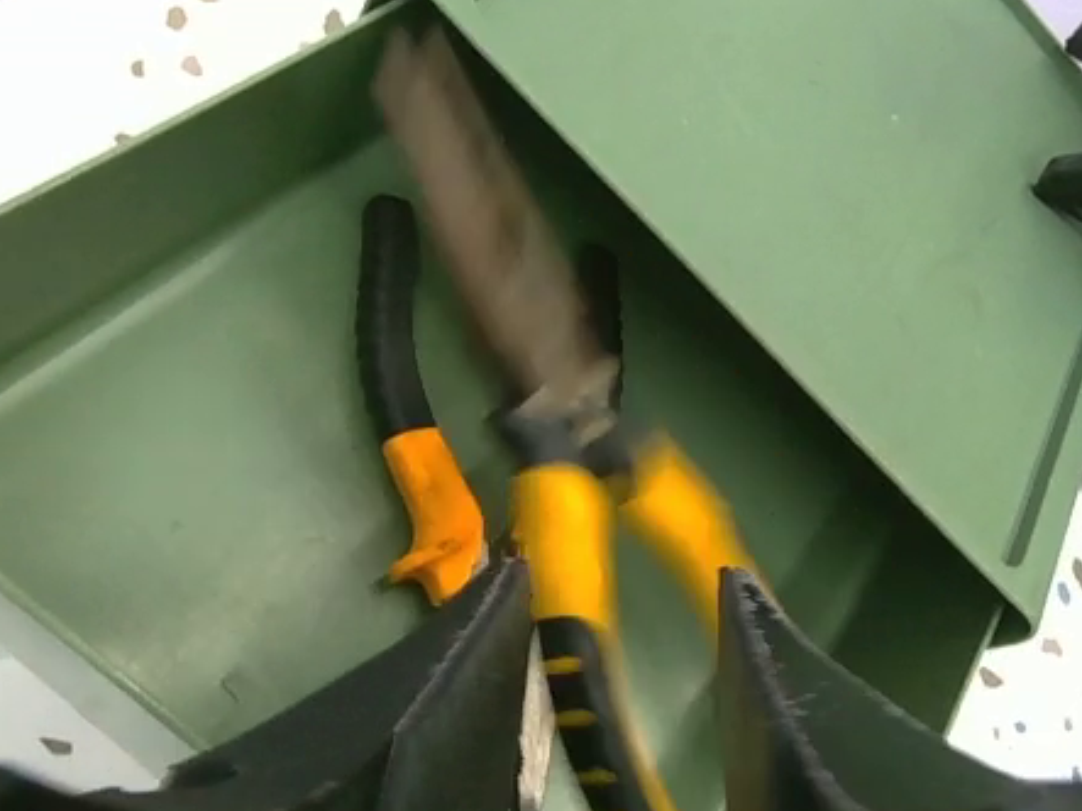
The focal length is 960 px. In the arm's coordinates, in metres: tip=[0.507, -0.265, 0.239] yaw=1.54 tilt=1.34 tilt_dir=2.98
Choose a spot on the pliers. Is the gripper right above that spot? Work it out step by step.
Pliers: pixel (448, 553)
Going straight down, the gripper lands at: (601, 593)
Gap right in the image ≈ -0.010 m
Gap up in the image ≈ 0.022 m
Image right, in the arm's axes = (cos(yaw), sin(yaw)) = (cos(1.54), sin(1.54)) = (0.031, 1.000)
Image up, in the arm's axes = (-sin(yaw), cos(yaw)) = (-1.000, 0.031)
Move = gap right × image right + gap up × image up = -0.010 × (0.031, 1.000) + 0.022 × (-1.000, 0.031) = (-0.022, -0.009) m
New position = tip + move = (0.507, -0.265) + (-0.022, -0.009) = (0.485, -0.274) m
Distance to move = √((-0.022)² + (-0.009)²) = 0.024 m
Lined up (within 0.02 m)? 0.024 ≥ 0.02, so no
